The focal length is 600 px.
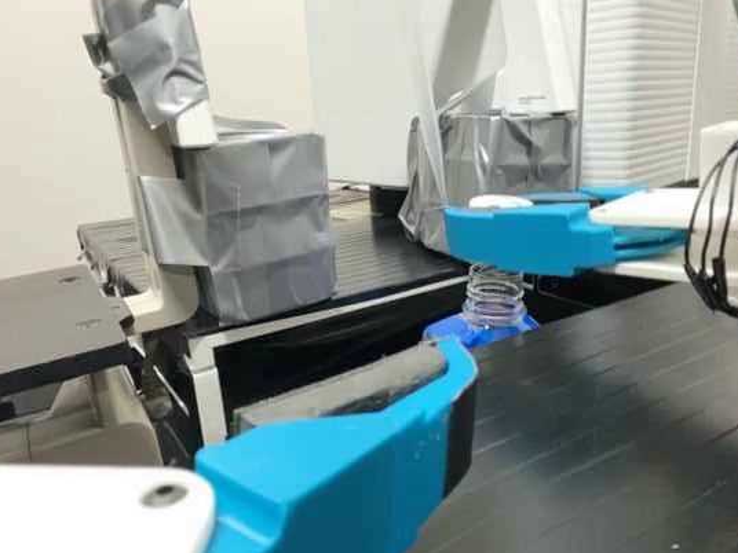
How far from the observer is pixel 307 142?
387 mm

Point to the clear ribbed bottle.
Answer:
(494, 296)

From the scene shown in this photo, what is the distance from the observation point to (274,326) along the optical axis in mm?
399

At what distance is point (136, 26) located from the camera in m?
0.323

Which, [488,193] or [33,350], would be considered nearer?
[33,350]

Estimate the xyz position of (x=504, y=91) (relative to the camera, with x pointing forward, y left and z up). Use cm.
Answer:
(48.8, -11.0, 15.1)

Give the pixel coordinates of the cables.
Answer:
(715, 253)

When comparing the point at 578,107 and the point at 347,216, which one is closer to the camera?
the point at 578,107

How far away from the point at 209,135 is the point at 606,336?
24.7cm

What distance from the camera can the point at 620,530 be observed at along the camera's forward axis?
19.0 centimetres

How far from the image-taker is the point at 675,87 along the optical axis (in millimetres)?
521

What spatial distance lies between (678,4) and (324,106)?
0.362m

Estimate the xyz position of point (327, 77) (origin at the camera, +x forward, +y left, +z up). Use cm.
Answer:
(66.9, 4.6, 22.1)

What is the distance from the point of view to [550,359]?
1.015 feet

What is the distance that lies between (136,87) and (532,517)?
28.5 cm

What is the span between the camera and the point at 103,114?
942 mm

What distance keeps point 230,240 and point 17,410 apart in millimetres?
157

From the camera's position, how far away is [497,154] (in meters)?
0.447

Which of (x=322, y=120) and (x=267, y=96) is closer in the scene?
(x=322, y=120)
